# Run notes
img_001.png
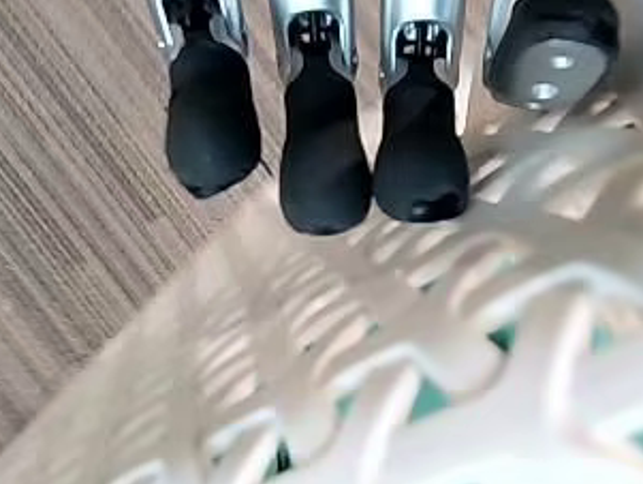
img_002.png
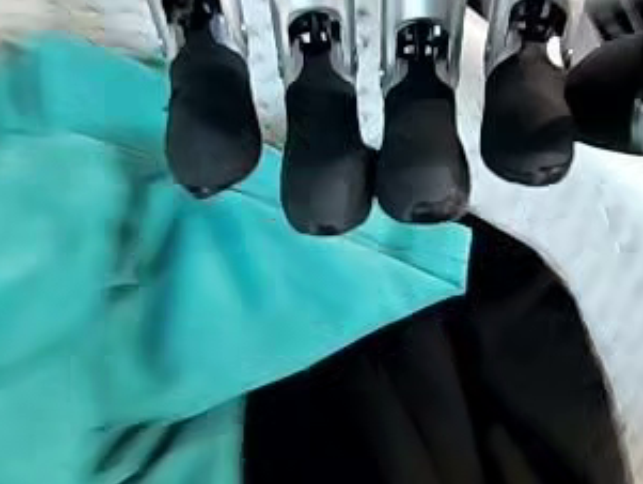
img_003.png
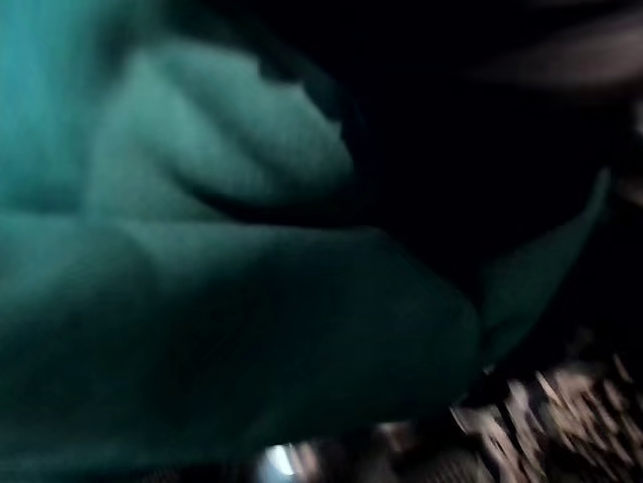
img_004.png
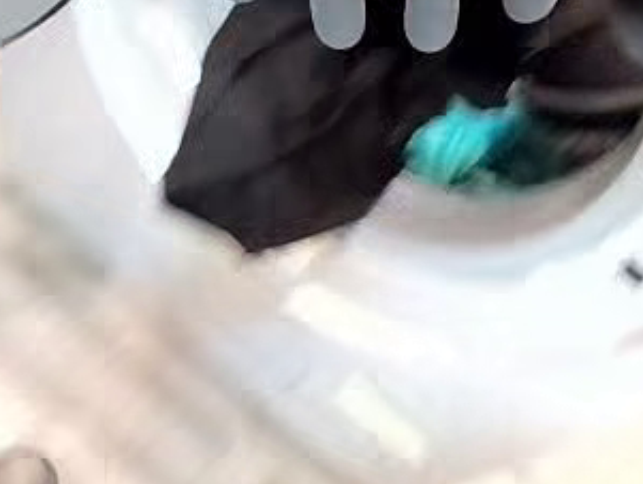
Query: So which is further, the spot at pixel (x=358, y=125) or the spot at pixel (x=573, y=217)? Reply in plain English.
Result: The spot at pixel (x=358, y=125) is the more distant one.
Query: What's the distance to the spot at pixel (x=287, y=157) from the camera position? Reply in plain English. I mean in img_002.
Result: That's 11.7 cm.
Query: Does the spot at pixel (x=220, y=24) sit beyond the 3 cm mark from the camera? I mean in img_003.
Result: yes
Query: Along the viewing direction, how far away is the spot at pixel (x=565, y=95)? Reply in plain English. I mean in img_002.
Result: 10.3 cm, roughly.
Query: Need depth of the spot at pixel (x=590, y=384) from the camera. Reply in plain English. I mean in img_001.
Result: Roughly 12.3 cm.
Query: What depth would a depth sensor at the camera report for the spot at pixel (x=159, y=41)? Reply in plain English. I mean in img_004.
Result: 46.7 cm or so.
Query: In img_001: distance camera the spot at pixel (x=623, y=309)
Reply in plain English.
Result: Its depth is about 12.7 cm.
